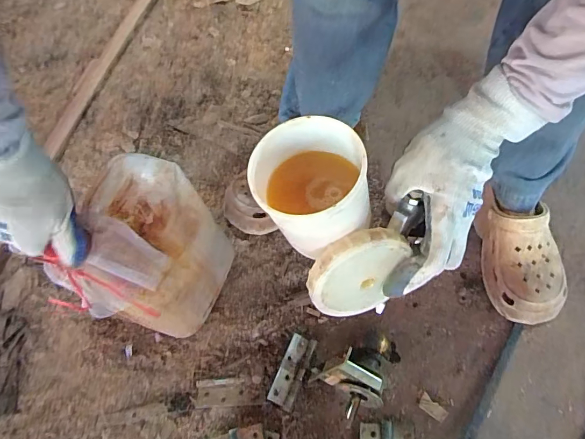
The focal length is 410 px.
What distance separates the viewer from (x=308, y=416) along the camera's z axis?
0.614 m

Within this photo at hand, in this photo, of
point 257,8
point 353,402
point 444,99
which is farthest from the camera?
point 257,8

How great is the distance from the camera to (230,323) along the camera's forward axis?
2.238 ft

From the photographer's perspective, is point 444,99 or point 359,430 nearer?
point 359,430

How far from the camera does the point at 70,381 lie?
669mm

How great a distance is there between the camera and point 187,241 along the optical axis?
0.536 meters

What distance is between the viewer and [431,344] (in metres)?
0.650

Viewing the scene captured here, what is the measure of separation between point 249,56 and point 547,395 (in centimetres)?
87.9

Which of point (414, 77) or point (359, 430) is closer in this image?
point (359, 430)

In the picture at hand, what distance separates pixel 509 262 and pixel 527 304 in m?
0.067

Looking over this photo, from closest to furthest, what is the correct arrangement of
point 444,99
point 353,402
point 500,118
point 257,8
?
point 500,118
point 353,402
point 444,99
point 257,8

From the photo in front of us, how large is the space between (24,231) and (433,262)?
35.7 cm

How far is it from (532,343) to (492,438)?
0.527ft

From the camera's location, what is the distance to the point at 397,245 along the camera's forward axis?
1.038 feet

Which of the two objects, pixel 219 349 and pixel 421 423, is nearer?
pixel 421 423

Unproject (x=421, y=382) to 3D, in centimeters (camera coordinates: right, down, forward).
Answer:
(19.7, 24.9, 61.9)

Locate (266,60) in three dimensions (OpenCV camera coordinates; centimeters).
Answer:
(-5.9, -36.5, 95.6)

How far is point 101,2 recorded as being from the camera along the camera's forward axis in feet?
3.677

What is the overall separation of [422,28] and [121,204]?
0.850 meters

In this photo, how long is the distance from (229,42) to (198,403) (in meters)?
0.802

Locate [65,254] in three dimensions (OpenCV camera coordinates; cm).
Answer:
(-21.8, 3.4, 41.5)

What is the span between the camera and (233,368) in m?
0.645

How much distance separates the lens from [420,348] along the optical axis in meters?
0.648
